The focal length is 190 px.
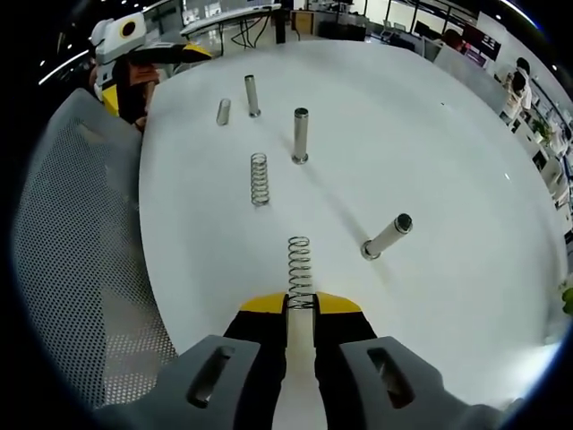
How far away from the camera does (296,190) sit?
173 millimetres

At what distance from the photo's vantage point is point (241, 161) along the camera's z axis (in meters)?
0.191

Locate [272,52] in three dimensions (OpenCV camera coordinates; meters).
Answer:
(-0.059, -0.450, 0.396)

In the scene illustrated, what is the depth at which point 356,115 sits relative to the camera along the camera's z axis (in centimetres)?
23.3

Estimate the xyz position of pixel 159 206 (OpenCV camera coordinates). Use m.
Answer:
(-0.143, -0.005, 0.167)

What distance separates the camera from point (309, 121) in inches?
8.75

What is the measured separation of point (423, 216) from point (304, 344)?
16.0 centimetres

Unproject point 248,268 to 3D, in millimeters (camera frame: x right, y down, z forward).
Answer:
(-35, 45, 140)

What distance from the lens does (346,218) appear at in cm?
15.9

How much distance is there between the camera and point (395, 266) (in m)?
0.138

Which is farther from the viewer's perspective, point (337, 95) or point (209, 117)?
point (337, 95)

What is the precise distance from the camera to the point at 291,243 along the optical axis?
0.150m

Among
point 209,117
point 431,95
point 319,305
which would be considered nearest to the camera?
point 319,305

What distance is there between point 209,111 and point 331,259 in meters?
0.270

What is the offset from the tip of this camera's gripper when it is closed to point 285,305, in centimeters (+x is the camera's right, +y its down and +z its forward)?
(-0.8, -1.3, -3.7)

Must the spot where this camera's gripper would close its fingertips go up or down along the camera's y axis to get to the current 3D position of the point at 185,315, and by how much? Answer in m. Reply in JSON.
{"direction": "down", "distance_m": 0.024}

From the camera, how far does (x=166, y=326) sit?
0.113 meters

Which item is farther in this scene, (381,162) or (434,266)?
(381,162)

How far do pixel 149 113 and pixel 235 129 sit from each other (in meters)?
0.255

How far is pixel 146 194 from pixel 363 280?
0.245 metres

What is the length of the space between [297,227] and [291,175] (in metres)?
0.054

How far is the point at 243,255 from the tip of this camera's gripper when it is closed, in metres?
0.055

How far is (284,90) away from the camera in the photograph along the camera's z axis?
26.7 centimetres

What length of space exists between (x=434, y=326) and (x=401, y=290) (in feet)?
0.181

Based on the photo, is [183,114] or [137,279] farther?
[183,114]

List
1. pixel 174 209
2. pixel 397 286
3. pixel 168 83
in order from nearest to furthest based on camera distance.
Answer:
pixel 397 286 → pixel 174 209 → pixel 168 83

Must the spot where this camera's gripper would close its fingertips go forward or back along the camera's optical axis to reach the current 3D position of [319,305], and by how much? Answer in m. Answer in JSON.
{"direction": "back", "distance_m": 0.036}
